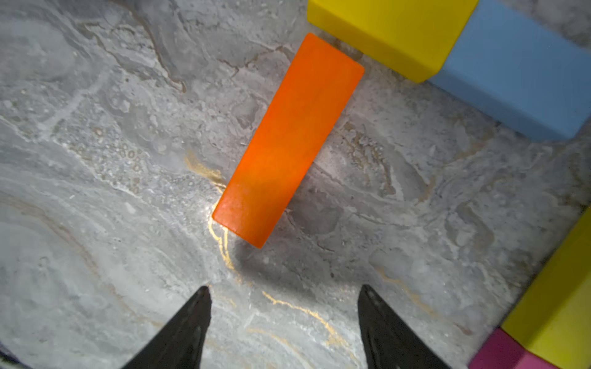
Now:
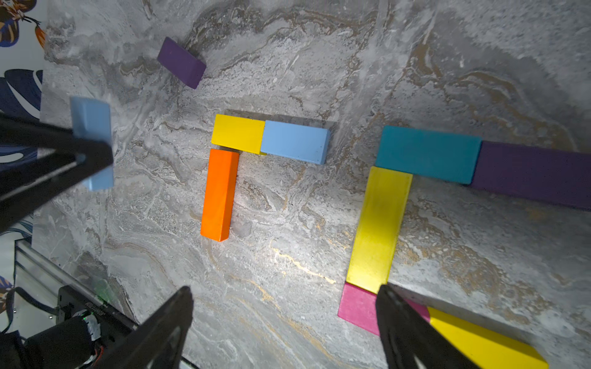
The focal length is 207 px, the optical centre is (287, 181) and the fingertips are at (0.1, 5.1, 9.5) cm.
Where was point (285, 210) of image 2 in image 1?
[422, 203]
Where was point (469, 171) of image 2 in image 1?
out of view
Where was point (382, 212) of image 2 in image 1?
out of view
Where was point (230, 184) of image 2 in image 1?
[331, 123]
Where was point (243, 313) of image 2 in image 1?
[278, 359]
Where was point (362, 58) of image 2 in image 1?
out of view
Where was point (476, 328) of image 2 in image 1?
out of view
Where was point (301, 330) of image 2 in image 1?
out of view
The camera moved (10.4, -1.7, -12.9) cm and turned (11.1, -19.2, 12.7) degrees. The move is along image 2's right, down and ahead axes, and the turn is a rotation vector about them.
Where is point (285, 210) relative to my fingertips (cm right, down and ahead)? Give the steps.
Same point in image 1: (422, 203)
Lens distortion: small
Without the rotation = (422, 203) rotated by (-11.1, 19.2, -12.7) degrees = (570, 208)
Disparity in x = 570 - 285 = 285 px
Pixels from centre = 570 - 287 = 283 px
Depth = (focal length · move right - pixels from centre · move ahead) / disparity = (207 · 10.4 - 283 · (-12.9)) / 285 = (2152.8 - (-3650.7)) / 285 = 5803.5 / 285 = 20.4 cm
Right of the camera ≈ -0.2 cm
Down from the camera ≈ 2.7 cm
Offset = (right, down, depth) - fingertips = (-0.2, 2.7, 20.4) - (0.1, 5.1, 9.5) = (-0.3, -2.4, 10.9) cm
If I closed now, would that point be between the fingertips? no
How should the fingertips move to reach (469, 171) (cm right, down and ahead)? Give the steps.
Same point in image 1: out of view, so can't triangulate
Estimated depth ≈ 13.7 cm
Right of the camera = (x - centre x) · depth / focal length = (469 - 287) · 13.7 / 207 = 12.0 cm
Down from the camera = (y - centre y) · depth / focal length = (171 - 181) · 13.7 / 207 = -0.7 cm
Offset = (right, down, depth) - fingertips = (12.0, -0.7, 13.7) - (0.1, 5.1, 9.5) = (11.9, -5.8, 4.2) cm
If I closed now, would that point be between the fingertips? no
